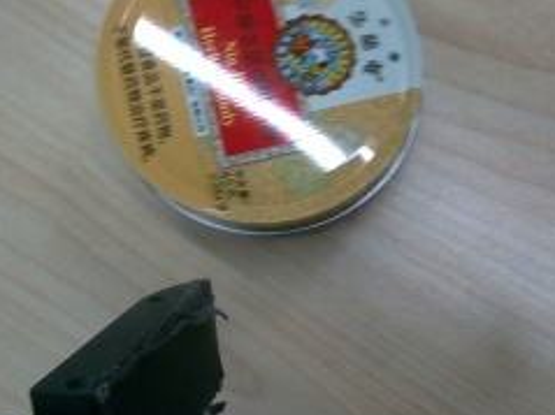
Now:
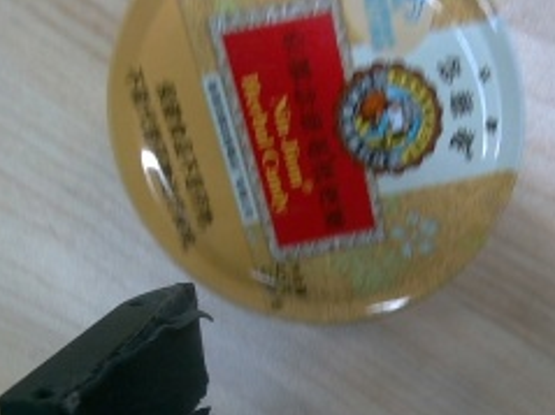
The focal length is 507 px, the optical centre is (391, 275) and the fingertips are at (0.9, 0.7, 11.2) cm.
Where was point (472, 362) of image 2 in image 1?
[420, 318]
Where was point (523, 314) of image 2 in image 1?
[459, 265]
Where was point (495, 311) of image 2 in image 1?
[432, 263]
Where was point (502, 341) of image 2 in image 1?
[447, 294]
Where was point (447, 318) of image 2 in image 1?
[390, 273]
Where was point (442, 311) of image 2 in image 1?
[384, 265]
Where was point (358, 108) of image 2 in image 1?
[289, 47]
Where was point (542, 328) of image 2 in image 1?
[481, 278]
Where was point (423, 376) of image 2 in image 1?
[374, 336]
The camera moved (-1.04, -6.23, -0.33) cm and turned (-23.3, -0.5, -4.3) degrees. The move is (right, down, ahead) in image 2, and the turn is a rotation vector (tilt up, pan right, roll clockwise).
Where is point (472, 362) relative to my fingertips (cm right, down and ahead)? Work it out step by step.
Match in image 1: (420, 318)
Lens distortion: small
Without the rotation = (420, 318) rotated by (23.3, 0.5, 4.3) degrees = (431, 108)
Parallax in y = 108 − 362 = -254 px
Pixels from centre = 108 − 275 = -167 px
Depth = (focal length × move down − pixels from centre × move ahead) ÷ parallax = (507 × (-6.23) − (-167) × (-0.33)) ÷ (-254) = (-3158.61 − 55.11) ÷ (-254) = -3213.72 ÷ (-254) = 12.7 cm
Right of the camera = (x − centre x) × depth ÷ focal length = (472 − 391) × 12.7 ÷ 507 = 2.0 cm
Down from the camera = (y − centre y) × depth ÷ focal length = (362 − 275) × 12.7 ÷ 507 = 2.2 cm
Offset = (right, down, depth) − fingertips = (2.0, 2.2, 12.7) − (0.9, 0.7, 11.2) = (1.1, 1.5, 1.5) cm
Between the fingers? no
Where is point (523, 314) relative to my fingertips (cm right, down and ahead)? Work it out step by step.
Match in image 1: (459, 265)
Lens distortion: small
Without the rotation = (459, 265) rotated by (23.3, 0.5, 4.3) degrees = (479, 51)
Parallax in y = 51 − 314 = -263 px
Pixels from centre = 51 − 275 = -224 px
Depth = (focal length × move down − pixels from centre × move ahead) ÷ parallax = (507 × (-6.23) − (-224) × (-0.33)) ÷ (-263) = (-3158.61 − 73.92) ÷ (-263) = -3232.53 ÷ (-263) = 12.3 cm
Right of the camera = (x − centre x) × depth ÷ focal length = (523 − 391) × 12.3 ÷ 507 = 3.2 cm
Down from the camera = (y − centre y) × depth ÷ focal length = (314 − 275) × 12.3 ÷ 507 = 0.9 cm
Offset = (right, down, depth) − fingertips = (3.2, 0.9, 12.3) − (0.9, 0.7, 11.2) = (2.3, 0.2, 1.1) cm
Between the fingers? maybe
